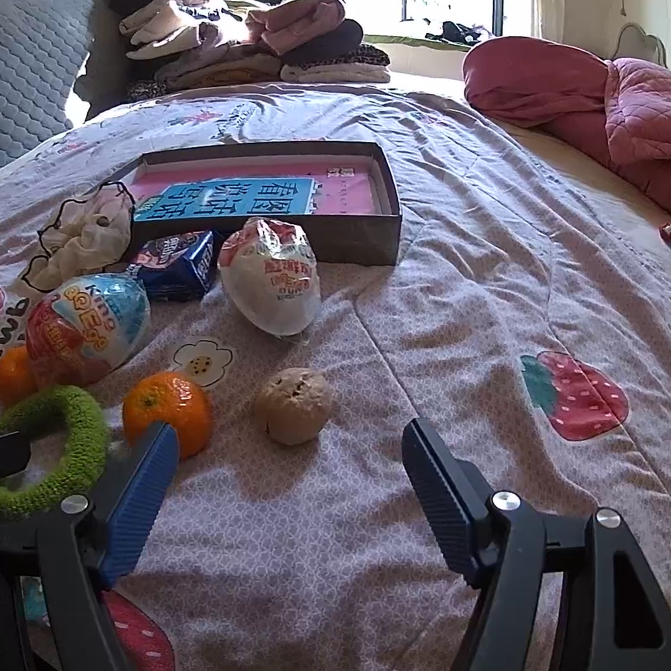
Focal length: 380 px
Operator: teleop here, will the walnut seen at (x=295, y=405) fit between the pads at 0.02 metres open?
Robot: No
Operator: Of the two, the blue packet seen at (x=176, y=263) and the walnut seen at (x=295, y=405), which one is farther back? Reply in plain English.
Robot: Of the blue packet seen at (x=176, y=263) and the walnut seen at (x=295, y=405), the one sitting further away is the blue packet.
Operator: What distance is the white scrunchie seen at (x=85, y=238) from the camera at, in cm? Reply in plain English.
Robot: In this image, the depth of the white scrunchie seen at (x=85, y=238) is roughly 21.1 centimetres.
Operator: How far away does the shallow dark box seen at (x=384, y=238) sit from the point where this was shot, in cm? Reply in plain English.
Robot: The distance between the lens and the shallow dark box seen at (x=384, y=238) is 24.9 centimetres.
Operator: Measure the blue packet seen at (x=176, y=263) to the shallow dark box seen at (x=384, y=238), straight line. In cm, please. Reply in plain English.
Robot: Straight-line distance, the blue packet seen at (x=176, y=263) to the shallow dark box seen at (x=384, y=238): 13.7 centimetres.
